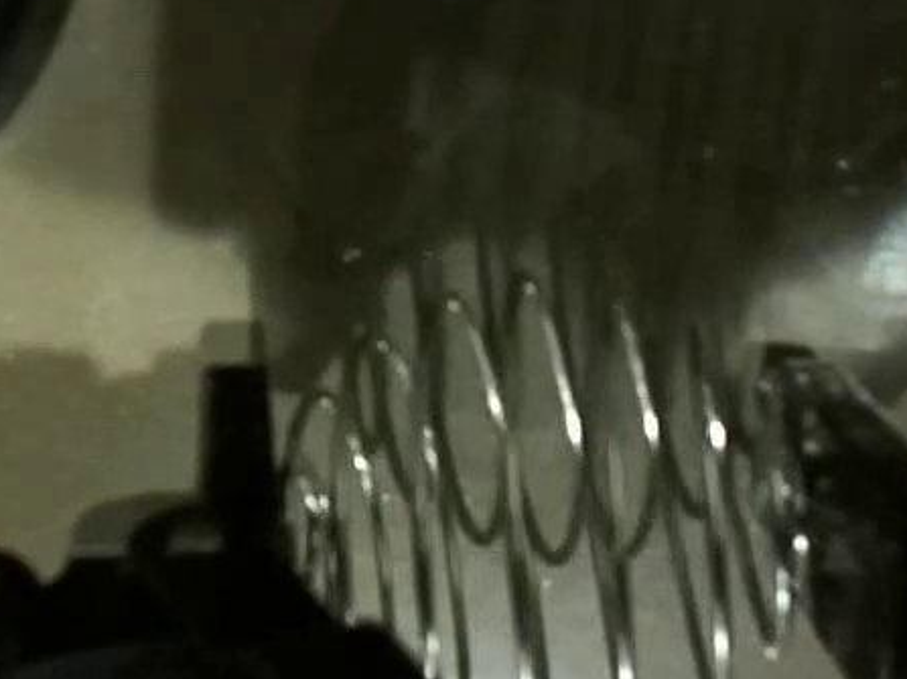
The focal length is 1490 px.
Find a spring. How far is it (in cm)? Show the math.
Pixel: (532, 436)
Edge pixels: (358, 331), (742, 647)
Size in pixels = sqrt((742 - 358)**2 + (647 - 331)**2) = 497 px
Real size ~ 6.0 cm
Depth = focal length * real size / size in pixels = 1490 * 6.0 / 497 = 18.0 cm
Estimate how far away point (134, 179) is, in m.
0.186
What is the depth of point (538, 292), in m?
0.177
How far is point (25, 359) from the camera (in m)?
0.194
